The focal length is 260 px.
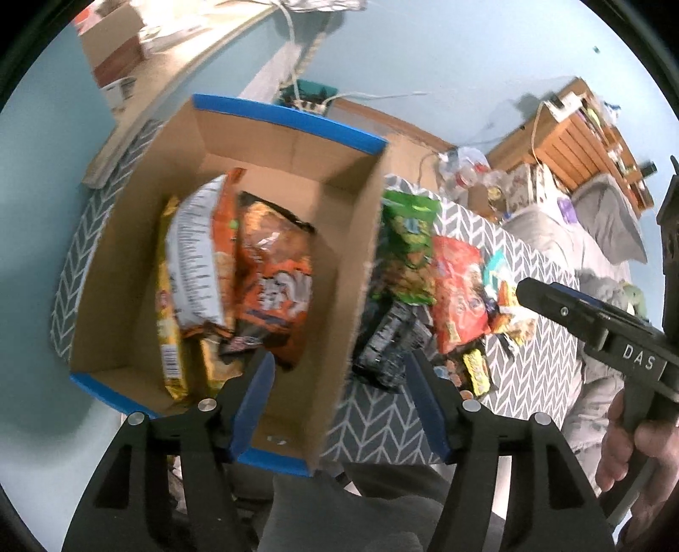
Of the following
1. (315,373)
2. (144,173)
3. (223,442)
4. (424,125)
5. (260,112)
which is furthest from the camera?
(424,125)

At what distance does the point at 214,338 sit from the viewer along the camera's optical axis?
0.726 ft

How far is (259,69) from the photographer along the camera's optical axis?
630 mm

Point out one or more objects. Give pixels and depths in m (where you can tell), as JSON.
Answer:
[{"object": "chevron-patterned table", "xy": [535, 348], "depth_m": 0.356}, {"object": "wooden shelf", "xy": [586, 136]}, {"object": "white-backed bag", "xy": [195, 255], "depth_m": 0.188}, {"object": "orange bag", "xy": [272, 272], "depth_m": 0.215}, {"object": "cardboard box", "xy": [293, 115], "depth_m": 0.210}, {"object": "yellow packet", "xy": [170, 340], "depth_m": 0.205}]

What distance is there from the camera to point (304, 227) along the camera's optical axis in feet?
0.890

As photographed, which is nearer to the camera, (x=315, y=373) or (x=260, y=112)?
(x=260, y=112)

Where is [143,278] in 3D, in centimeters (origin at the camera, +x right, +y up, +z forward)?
(-21.7, 0.8, 23.5)

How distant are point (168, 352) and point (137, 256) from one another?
0.107 m

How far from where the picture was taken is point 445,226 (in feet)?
1.144

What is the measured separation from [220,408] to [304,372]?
202mm

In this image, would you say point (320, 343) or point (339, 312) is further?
point (320, 343)

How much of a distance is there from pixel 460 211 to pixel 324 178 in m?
0.216

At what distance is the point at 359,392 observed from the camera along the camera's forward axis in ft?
0.917

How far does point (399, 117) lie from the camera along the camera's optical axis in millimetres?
1167

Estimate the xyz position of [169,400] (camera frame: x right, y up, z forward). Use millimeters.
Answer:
(-154, -105, 187)

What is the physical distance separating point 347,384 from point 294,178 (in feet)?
0.842

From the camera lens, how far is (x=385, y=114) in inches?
45.82

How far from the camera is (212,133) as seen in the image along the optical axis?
24.6cm
